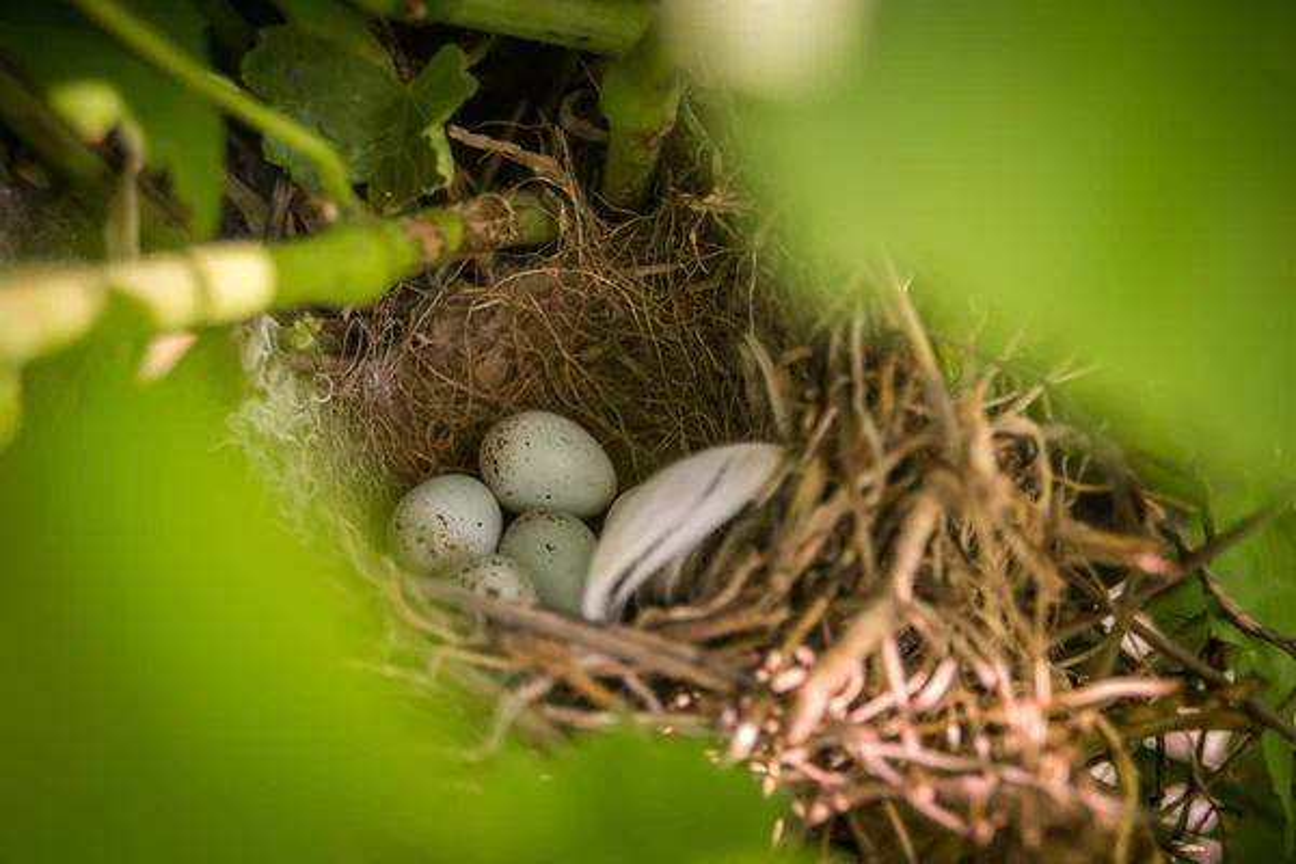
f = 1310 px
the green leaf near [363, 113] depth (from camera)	19.4 centimetres
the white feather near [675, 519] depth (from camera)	17.2 centimetres
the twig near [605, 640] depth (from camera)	15.6 centimetres
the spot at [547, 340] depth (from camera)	22.7 centimetres
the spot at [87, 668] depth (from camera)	12.3 centimetres
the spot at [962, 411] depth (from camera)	16.7 centimetres
